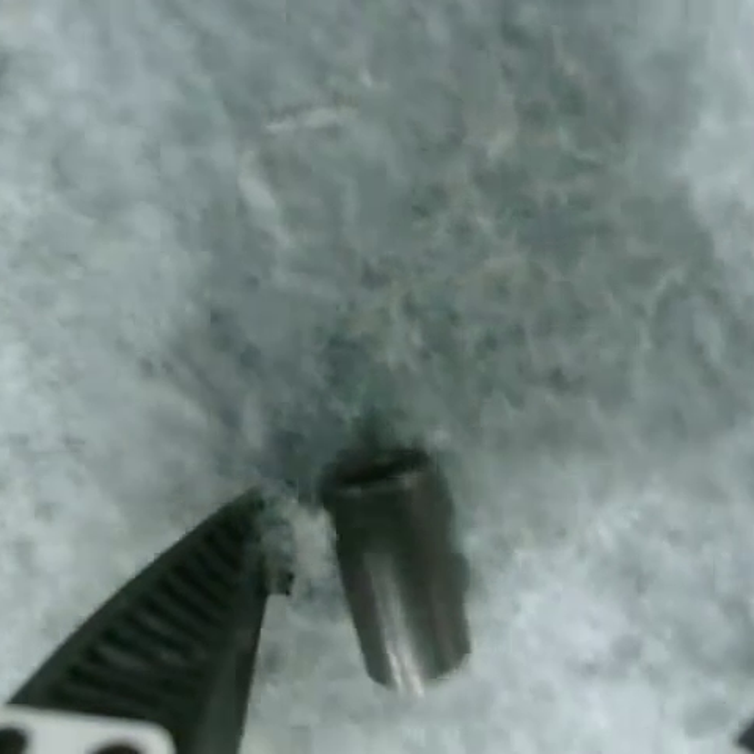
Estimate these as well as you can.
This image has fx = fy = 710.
- Is the short dark metal sleeve's width under 2 inches? Return a boolean.
- True
- How much length does the short dark metal sleeve have? Give it in inches.
- From one end to the other, the short dark metal sleeve is roughly 1.6 inches.
